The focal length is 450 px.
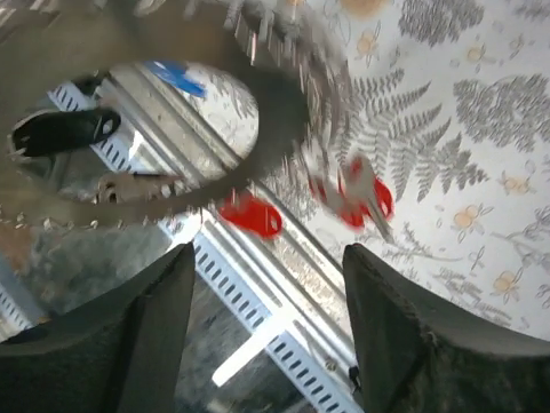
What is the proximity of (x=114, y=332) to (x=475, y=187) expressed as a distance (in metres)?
0.317

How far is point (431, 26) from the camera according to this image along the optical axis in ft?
1.050

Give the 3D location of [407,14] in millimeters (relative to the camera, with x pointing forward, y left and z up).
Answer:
(325, -98, 142)

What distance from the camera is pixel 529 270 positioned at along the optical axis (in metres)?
0.334

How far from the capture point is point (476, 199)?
339mm

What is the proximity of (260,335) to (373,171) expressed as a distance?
21.7 cm

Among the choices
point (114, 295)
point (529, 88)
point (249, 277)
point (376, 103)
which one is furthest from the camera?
point (249, 277)

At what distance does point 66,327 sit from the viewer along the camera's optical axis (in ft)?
0.256

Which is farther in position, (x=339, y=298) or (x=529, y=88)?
(x=339, y=298)

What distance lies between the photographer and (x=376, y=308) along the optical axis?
10.5 centimetres

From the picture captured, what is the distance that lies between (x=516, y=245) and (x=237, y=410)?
356 mm

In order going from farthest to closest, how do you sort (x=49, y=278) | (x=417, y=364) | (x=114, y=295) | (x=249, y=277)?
1. (x=49, y=278)
2. (x=249, y=277)
3. (x=114, y=295)
4. (x=417, y=364)

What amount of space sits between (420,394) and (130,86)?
0.457m

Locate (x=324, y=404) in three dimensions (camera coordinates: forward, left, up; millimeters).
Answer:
(458, -50, -200)

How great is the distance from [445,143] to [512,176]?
0.053 metres

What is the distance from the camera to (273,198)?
0.422 meters

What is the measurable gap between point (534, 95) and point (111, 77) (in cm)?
39.8

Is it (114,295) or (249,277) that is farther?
(249,277)

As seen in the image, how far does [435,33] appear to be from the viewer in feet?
1.050

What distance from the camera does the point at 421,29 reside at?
324 millimetres

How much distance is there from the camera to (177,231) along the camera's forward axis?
488mm

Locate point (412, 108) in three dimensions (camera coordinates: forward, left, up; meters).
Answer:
(0.342, -0.105, 0.076)

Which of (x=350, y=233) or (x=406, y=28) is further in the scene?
(x=350, y=233)
